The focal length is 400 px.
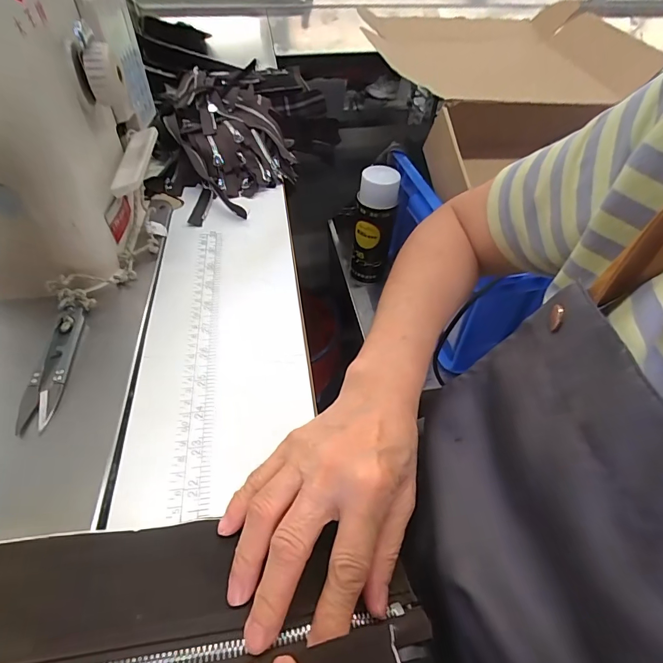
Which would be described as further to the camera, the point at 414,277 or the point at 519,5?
the point at 519,5

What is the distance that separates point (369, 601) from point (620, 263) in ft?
0.653

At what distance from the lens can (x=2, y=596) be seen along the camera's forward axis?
0.189 metres

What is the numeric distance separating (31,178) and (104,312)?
0.106m

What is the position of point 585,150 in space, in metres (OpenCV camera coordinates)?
(0.157, -0.112, 0.250)

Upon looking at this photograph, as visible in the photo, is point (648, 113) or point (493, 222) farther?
point (493, 222)

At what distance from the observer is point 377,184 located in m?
0.607

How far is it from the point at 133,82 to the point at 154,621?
0.439m

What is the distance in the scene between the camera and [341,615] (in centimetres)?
17.8

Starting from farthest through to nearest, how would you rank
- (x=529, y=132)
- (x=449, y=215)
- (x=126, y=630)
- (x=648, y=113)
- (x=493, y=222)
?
1. (x=529, y=132)
2. (x=449, y=215)
3. (x=493, y=222)
4. (x=648, y=113)
5. (x=126, y=630)

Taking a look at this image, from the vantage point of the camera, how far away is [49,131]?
0.996ft

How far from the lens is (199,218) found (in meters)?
0.413

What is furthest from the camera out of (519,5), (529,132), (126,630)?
(519,5)

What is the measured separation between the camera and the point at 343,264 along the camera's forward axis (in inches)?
31.29

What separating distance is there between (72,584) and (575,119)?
0.819 m

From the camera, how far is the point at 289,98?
64.5cm

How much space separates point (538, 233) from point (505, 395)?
0.121m

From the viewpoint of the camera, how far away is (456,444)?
0.907ft

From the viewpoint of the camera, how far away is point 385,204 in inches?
24.75

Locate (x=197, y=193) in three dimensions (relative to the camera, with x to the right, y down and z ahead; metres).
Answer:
(-0.148, -0.152, 0.444)

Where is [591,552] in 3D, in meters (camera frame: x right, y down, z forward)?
(0.111, 0.094, 0.172)

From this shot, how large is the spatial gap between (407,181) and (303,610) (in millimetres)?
603

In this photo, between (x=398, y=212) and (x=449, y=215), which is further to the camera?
(x=398, y=212)
